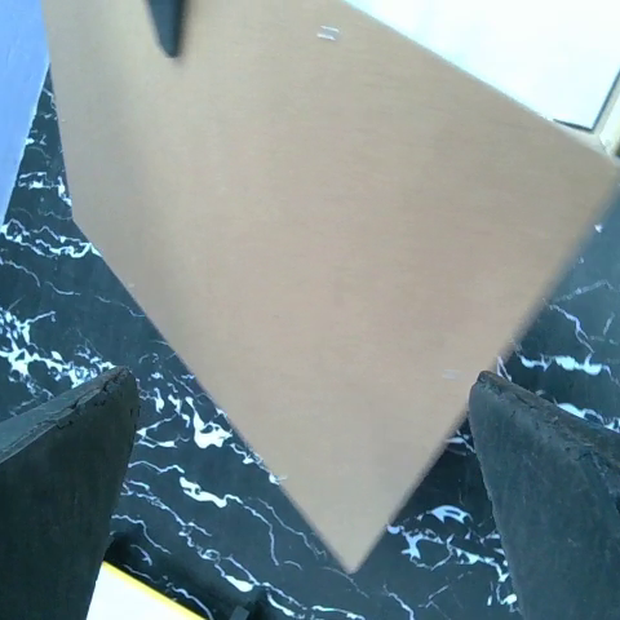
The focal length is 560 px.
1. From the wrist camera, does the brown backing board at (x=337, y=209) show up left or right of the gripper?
right
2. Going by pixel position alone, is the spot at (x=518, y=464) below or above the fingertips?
below
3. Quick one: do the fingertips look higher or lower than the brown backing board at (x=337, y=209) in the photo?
lower
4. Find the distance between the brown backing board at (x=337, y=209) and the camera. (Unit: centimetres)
~23.8 centimeters
